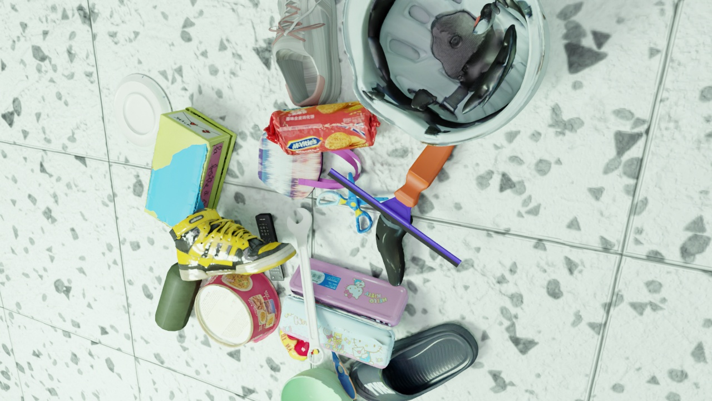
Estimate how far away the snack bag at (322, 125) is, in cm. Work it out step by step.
Opposite edges: (266, 134), (379, 122)
Real size ≈ 17.8 cm
Apparent size = sqrt((379 - 266)^2 + (134 - 122)^2) = 114 px
Focal length ≈ 510 px
Distance = focal length * real size / apparent size = 510 * 17.8 / 114 = 79.6 cm
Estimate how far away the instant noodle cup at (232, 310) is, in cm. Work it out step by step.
Opposite edges: (194, 309), (281, 309)
Real size ≈ 17.4 cm
Apparent size = 281 - 194 = 87 px
Distance = focal length * real size / apparent size = 510 * 17.4 / 87 = 102.0 cm
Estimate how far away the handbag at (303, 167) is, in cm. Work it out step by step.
Opposite edges: (258, 154), (360, 174)
Real size ≈ 17.6 cm
Apparent size = sqrt((360 - 258)^2 + (174 - 154)^2) = 104 px
Distance = focal length * real size / apparent size = 510 * 17.6 / 104 = 86.3 cm
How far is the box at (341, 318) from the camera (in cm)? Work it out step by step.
Opposite edges: (283, 300), (395, 337)
Real size ≈ 20.7 cm
Apparent size = sqrt((395 - 283)^2 + (337 - 300)^2) = 118 px
Distance = focal length * real size / apparent size = 510 * 20.7 / 118 = 89.5 cm
